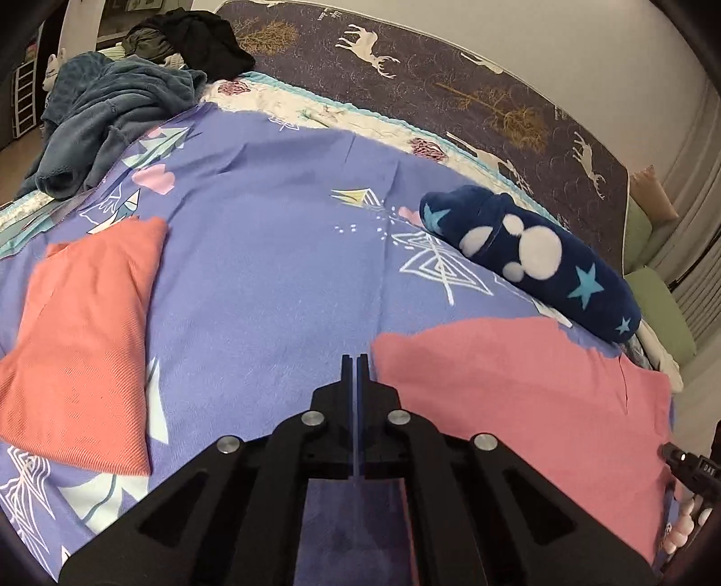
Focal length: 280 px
Estimate the distance between the camera and pixel x=387, y=507. Answer in a sentence.

Pixel x=387, y=507 has a depth from the camera of 10 cm.

Pixel x=399, y=136 or pixel x=579, y=318: which one is nearer the camera? Answer in a sentence.

When pixel x=399, y=136 and pixel x=579, y=318 are compared by distance to the camera, the closer is pixel x=579, y=318.

How far away does pixel x=168, y=331 sit from the point where this was shot? Answer in a sentence.

Relative to the camera, pixel x=168, y=331 sits at a depth of 19 cm.

Please report the distance between the lens and pixel x=287, y=450. Answer in a sentence.

The estimated depth of pixel x=287, y=450 from the camera is 6 cm.

what is distance of pixel x=467, y=357 to the camera
Answer in a sentence.

The camera sees pixel x=467, y=357 at a depth of 16 cm.

